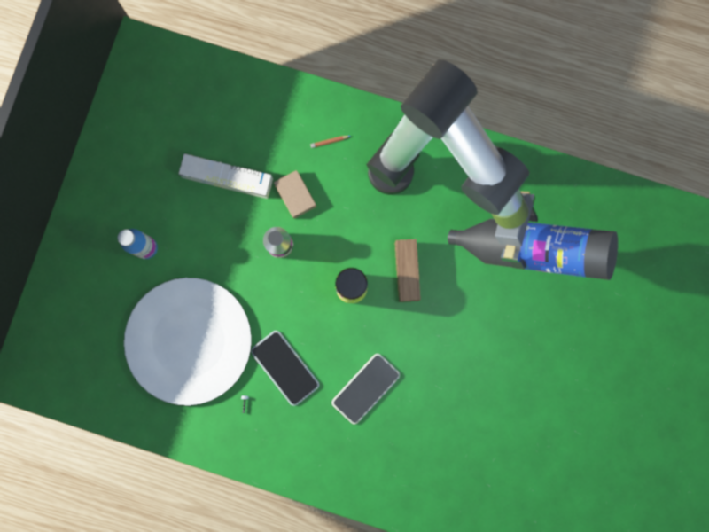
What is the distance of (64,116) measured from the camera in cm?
168.7

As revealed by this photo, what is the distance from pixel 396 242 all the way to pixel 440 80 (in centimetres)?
62.8

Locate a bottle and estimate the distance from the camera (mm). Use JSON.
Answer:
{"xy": [546, 248], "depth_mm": 1462}

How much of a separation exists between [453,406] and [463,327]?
6.65 inches

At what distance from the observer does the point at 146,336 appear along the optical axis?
68.42 inches

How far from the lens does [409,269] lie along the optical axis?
1.71 meters

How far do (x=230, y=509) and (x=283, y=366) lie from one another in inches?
32.61

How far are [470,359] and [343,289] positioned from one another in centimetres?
32.7

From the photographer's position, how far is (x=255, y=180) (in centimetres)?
174.1

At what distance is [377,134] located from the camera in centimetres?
179.2

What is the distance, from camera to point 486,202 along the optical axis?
1.30 meters

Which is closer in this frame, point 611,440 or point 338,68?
point 611,440

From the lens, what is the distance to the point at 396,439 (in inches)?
67.75

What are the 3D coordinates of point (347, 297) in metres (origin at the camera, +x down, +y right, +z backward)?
(0.063, -0.013, -1.632)

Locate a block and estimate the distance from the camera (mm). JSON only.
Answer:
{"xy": [408, 270], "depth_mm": 1710}

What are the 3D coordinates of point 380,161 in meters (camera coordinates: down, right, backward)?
(-0.209, 0.052, -1.628)

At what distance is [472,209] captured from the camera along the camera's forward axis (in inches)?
69.81
